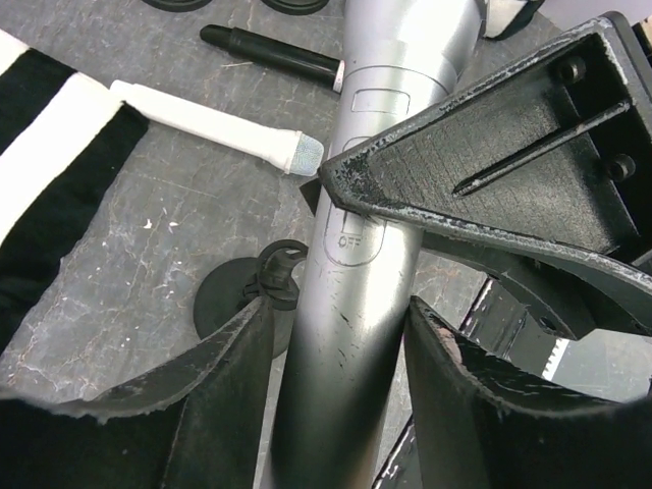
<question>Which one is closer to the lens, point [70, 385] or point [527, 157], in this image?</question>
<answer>point [527, 157]</answer>
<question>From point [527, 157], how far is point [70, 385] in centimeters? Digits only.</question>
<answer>45.2</answer>
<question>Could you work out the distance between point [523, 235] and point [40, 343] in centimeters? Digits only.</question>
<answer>45.7</answer>
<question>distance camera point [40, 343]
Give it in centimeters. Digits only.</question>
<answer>42.4</answer>
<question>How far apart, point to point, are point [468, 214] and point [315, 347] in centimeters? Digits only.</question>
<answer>5.4</answer>
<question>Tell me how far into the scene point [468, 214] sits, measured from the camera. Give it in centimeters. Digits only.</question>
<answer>11.6</answer>
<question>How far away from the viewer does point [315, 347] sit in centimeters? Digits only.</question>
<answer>11.9</answer>
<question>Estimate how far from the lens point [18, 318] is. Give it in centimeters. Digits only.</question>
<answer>41.6</answer>
